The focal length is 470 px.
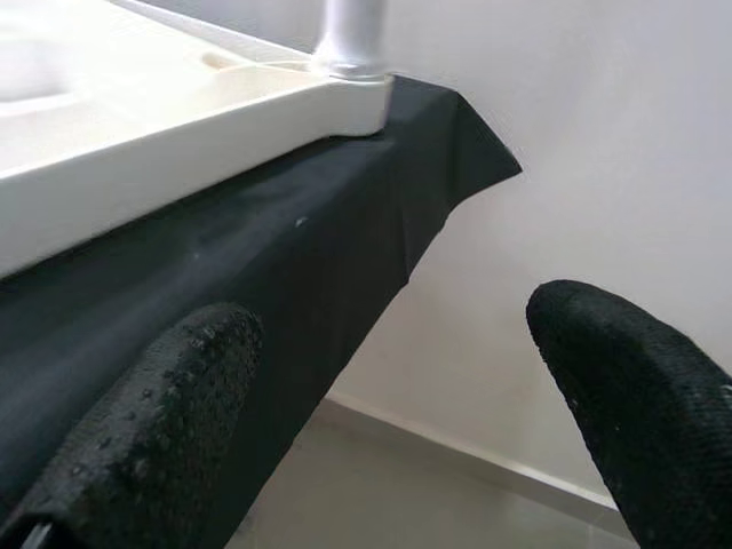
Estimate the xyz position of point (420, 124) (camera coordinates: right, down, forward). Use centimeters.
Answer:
(4.3, -12.7, 39.5)

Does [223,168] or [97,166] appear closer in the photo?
[97,166]

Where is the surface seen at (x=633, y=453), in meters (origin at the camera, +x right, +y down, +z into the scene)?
(0.040, 0.027, 0.070)

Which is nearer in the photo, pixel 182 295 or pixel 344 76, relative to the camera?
pixel 182 295

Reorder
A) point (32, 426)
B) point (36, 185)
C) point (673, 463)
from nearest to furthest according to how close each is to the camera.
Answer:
1. point (673, 463)
2. point (32, 426)
3. point (36, 185)

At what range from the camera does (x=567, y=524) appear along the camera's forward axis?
0.83 meters

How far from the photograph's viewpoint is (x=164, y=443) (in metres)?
0.06

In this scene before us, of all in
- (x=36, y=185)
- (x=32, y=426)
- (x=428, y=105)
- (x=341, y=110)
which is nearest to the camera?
(x=32, y=426)

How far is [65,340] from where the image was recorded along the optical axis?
6.16 inches

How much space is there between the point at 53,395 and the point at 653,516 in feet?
0.50

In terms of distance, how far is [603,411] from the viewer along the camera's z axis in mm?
78

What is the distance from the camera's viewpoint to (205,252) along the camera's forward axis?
8.14 inches

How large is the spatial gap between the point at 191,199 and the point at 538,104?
429 mm

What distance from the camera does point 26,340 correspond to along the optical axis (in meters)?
0.15

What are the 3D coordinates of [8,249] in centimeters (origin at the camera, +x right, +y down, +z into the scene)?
(-13.0, -0.8, 16.7)

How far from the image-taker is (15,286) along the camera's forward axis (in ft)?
0.56

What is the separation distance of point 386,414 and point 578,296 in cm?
84.1

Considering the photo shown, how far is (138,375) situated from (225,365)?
0.049 ft

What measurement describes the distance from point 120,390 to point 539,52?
54.7cm

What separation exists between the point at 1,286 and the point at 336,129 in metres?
0.21

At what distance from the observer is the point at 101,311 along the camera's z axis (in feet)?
0.56

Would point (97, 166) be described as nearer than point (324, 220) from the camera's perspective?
Yes

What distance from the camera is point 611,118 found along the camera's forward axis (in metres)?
0.51
